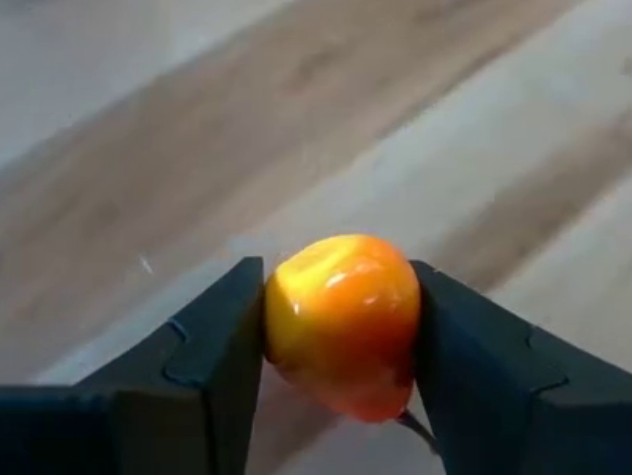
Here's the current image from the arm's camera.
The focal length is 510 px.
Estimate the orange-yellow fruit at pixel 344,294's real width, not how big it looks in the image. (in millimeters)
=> 25 mm
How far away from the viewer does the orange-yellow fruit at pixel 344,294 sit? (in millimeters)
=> 81 mm
